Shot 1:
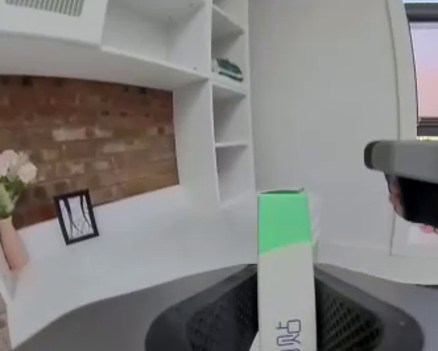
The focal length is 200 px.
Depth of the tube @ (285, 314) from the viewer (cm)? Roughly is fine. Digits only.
8
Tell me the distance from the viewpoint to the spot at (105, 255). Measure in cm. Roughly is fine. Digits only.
54
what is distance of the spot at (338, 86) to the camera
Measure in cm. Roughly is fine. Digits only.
92
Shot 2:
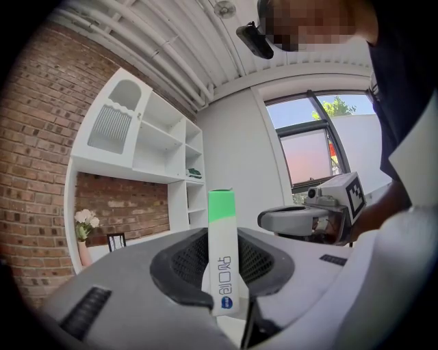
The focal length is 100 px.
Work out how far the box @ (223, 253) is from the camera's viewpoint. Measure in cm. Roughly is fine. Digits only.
8
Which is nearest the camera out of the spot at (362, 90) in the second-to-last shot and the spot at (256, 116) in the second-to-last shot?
spot at (362, 90) in the second-to-last shot
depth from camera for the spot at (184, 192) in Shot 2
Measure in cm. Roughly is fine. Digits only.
81
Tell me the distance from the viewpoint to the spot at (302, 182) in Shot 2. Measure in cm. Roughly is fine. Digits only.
115
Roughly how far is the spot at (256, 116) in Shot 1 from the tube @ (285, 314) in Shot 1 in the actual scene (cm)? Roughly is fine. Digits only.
129
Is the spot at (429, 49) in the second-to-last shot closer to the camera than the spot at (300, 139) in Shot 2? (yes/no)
yes
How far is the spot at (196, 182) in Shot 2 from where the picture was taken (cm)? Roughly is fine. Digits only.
98
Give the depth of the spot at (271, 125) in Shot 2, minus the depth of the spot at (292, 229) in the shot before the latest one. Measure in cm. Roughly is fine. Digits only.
110
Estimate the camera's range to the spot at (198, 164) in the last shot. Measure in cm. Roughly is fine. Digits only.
115
